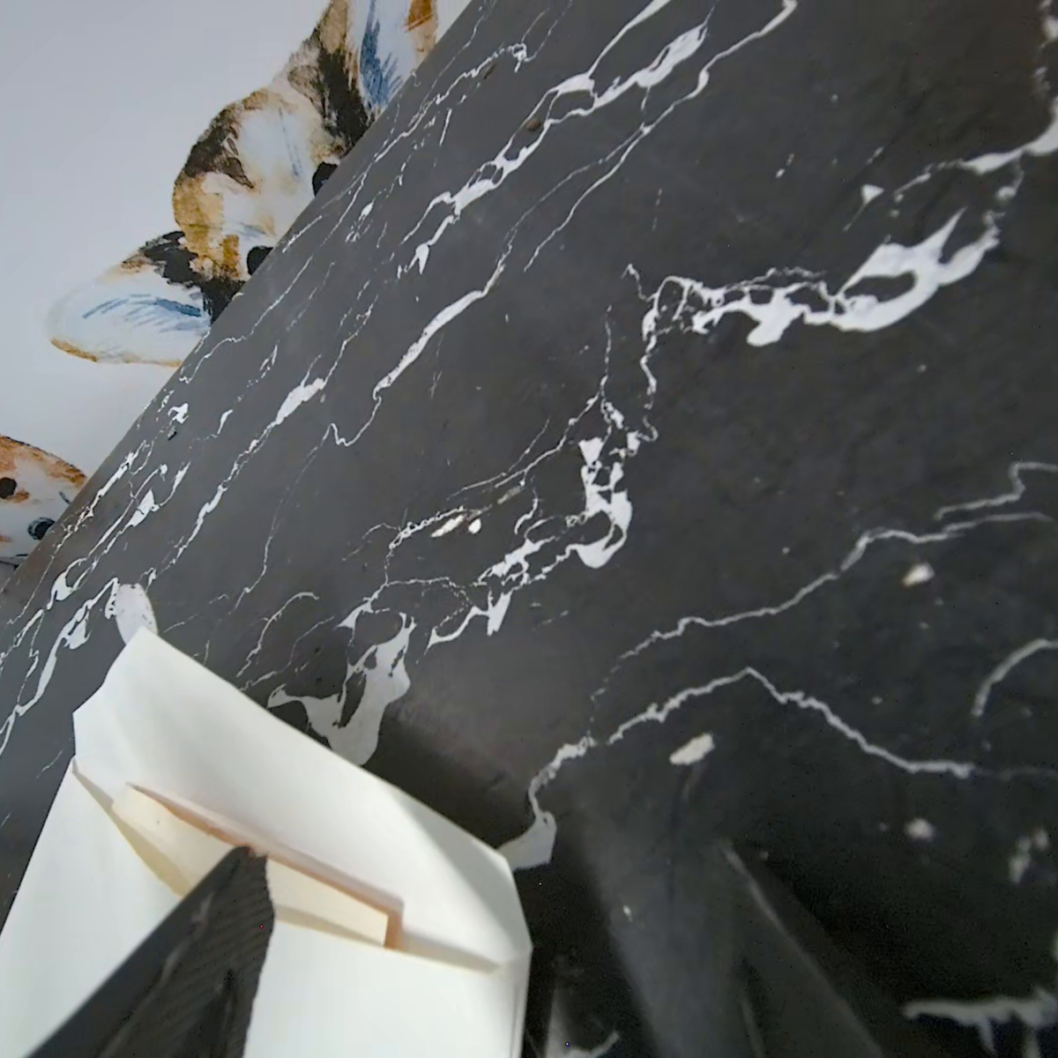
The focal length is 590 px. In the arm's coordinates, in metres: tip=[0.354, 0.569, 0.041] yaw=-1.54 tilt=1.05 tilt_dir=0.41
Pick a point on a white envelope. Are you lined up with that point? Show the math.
White envelope: pixel (416, 994)
Spot straight below the gripper: (557, 872)
Error right in the image ≈ -0.031 m
Error up in the image ≈ -0.021 m
Image right, in the arm's axes = (cos(yaw), sin(yaw)) = (cos(-1.54), sin(-1.54)) = (0.031, -1.000)
Image up, in the arm's axes = (-sin(yaw), cos(yaw)) = (1.000, 0.031)
Move = error right × image right + error up × image up = -0.031 × (0.031, -1.000) + (-0.021) × (1.000, 0.031) = (-0.022, 0.030) m
Goal = tip + move = (0.354, 0.569) + (-0.022, 0.030) = (0.332, 0.599) m
Length of the move = √((-0.022)² + 0.030²) = 0.037 m
Lined up (within 0.02 m)? 0.037 ≥ 0.02, so no
